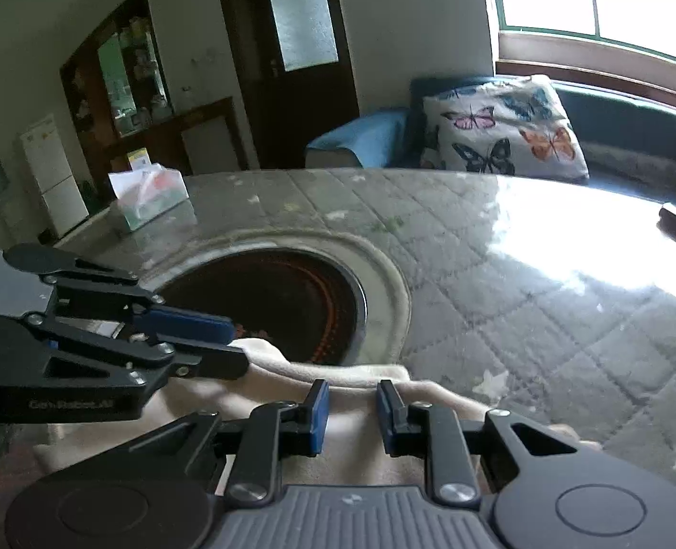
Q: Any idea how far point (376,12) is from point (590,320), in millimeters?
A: roughly 1961 millimeters
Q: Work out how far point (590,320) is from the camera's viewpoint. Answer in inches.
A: That's 7.8 inches.
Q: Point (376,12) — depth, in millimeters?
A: The camera is 1520 millimeters from point (376,12).
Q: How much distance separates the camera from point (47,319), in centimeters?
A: It's 12.0 centimeters away.
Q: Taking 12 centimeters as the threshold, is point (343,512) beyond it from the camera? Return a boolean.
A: False
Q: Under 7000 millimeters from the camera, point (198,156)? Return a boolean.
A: True
